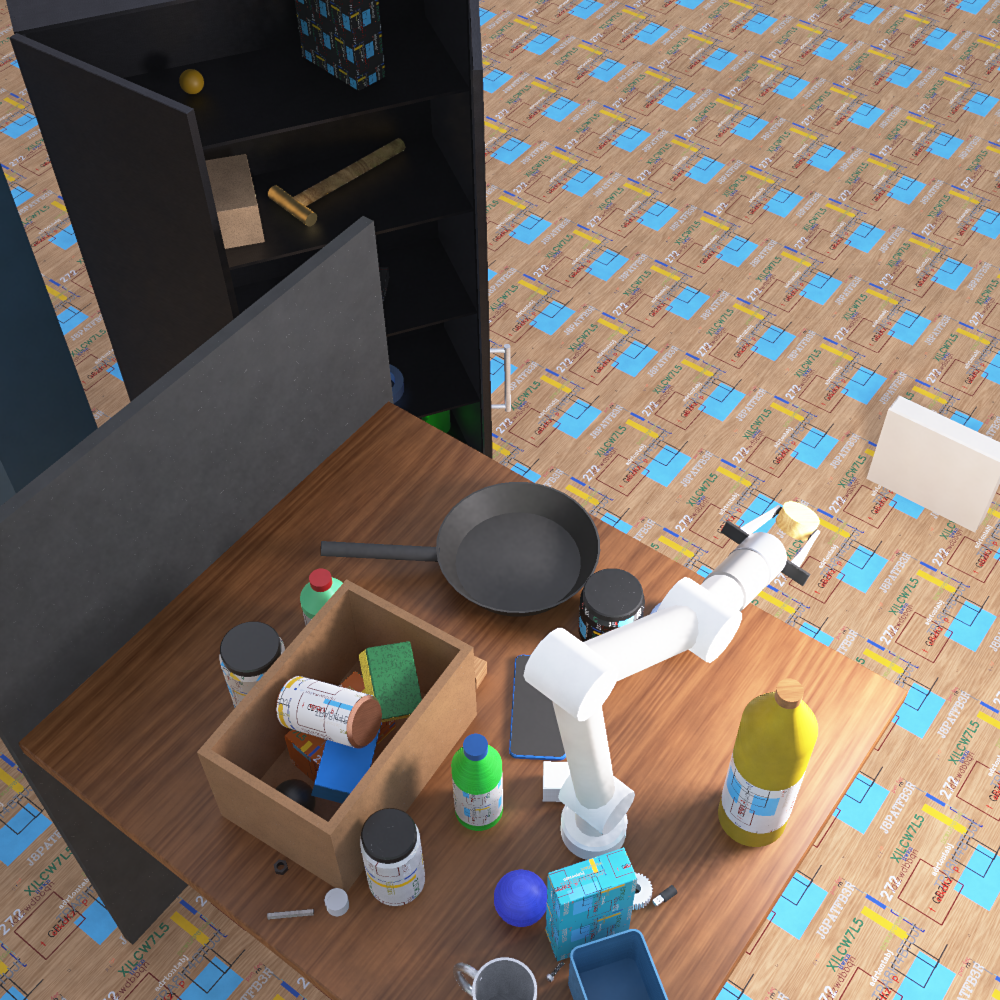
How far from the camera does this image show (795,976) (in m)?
2.293

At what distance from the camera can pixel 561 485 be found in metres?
2.994

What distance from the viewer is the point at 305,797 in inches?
66.05

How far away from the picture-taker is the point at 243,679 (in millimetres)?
1698

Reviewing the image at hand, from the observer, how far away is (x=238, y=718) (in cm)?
161.9

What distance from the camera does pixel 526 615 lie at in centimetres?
190.1

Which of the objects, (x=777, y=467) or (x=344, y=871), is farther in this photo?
(x=777, y=467)

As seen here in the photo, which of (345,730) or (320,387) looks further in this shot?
(320,387)

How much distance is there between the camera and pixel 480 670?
5.966ft

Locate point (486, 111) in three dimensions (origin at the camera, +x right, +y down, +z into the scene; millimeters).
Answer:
(-40, -1142, 3898)

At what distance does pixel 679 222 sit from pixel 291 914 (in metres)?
2.427

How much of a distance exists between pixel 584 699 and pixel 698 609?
0.621 ft

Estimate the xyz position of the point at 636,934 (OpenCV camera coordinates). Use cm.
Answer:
(15.8, 50.2, 153.2)

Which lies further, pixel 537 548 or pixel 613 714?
pixel 537 548

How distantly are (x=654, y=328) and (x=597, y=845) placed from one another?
6.196ft

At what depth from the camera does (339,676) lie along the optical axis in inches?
72.07

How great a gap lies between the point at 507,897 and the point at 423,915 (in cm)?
12.0
